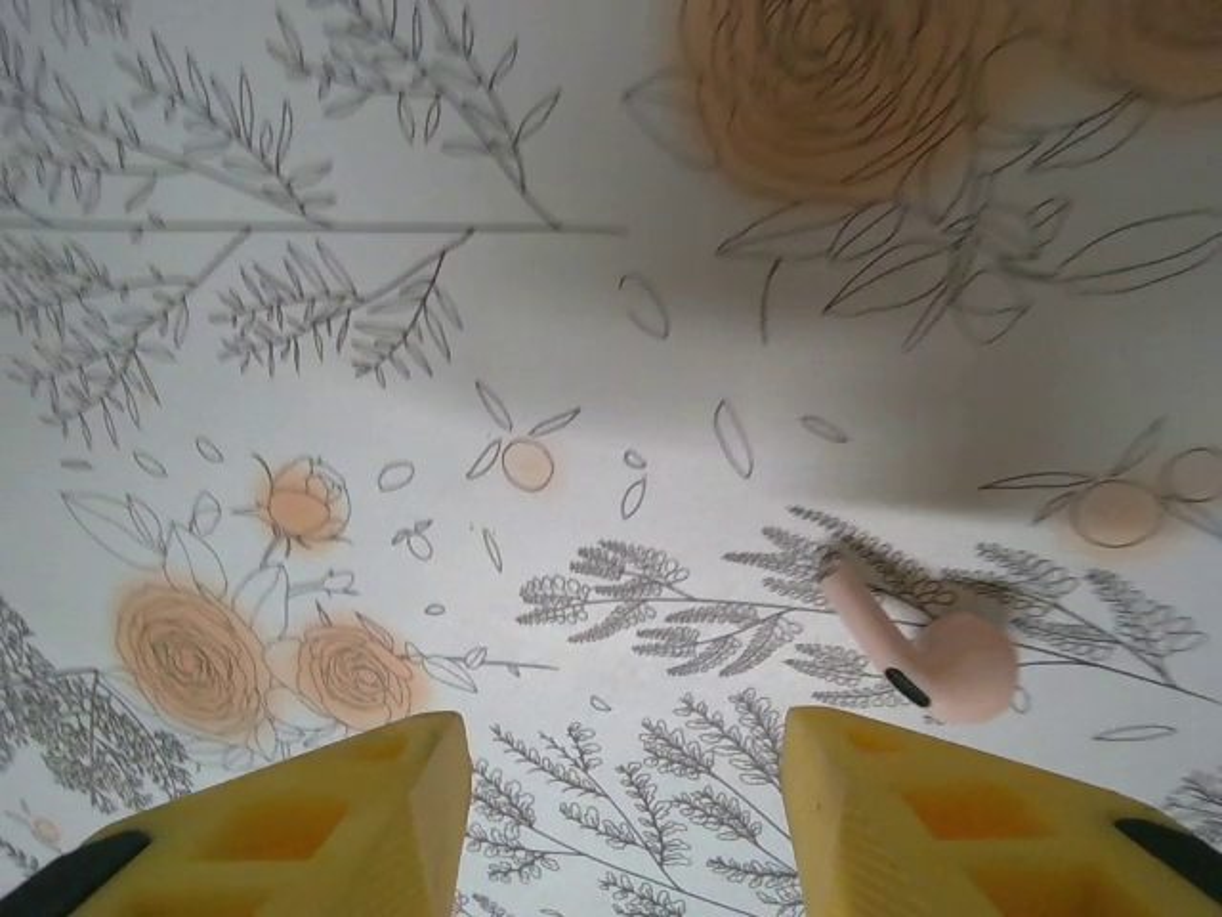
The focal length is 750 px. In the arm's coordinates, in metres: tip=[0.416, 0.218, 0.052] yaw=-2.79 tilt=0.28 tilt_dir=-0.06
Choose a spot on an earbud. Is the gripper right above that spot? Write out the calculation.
Earbud: pixel (957, 669)
Going straight down, the gripper lands at: (679, 594)
Error right in the image ~ 0.044 m
Error up in the image ~ -0.004 m
Image right, in the arm's axes = (cos(yaw), sin(yaw)) = (cos(-2.79), sin(-2.79)) = (-0.939, -0.344)
Image up, in the arm's axes = (-sin(yaw), cos(yaw)) = (0.344, -0.939)
Move = error right * image right + error up * image up = 0.044 * (-0.939, -0.344) + (-0.004) * (0.344, -0.939) = (-0.043, -0.011) m
Goal = tip + move = (0.416, 0.218) + (-0.043, -0.011) = (0.373, 0.207) m
Distance to move = sqrt((-0.043)**2 + (-0.011)**2) = 0.044 m
Lined up (within 0.02 m)? 0.044 >= 0.02, so no
